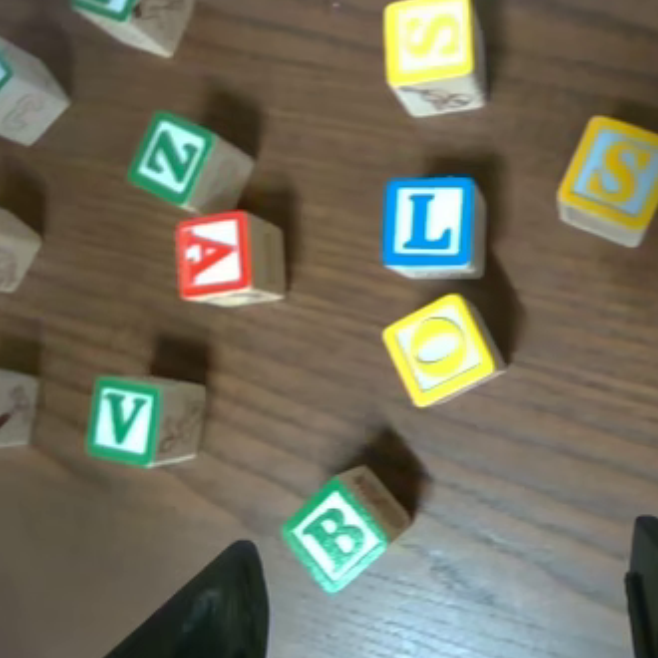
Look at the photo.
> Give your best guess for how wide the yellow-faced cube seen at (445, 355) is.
3.1 centimeters.
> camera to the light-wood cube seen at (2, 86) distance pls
26.6 centimeters.
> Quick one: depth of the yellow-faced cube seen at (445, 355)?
21.5 centimeters.
